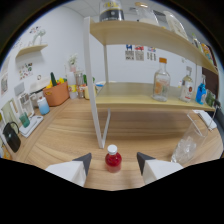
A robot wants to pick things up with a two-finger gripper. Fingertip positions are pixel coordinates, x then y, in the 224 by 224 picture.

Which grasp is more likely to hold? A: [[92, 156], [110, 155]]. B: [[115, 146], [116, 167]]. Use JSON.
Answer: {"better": "B", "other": "finger_hits_object"}

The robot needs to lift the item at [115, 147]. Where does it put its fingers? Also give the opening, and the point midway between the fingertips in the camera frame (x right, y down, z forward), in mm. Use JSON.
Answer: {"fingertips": [[103, 157], [122, 155]], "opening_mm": 39, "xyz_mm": [2, 92, 166]}

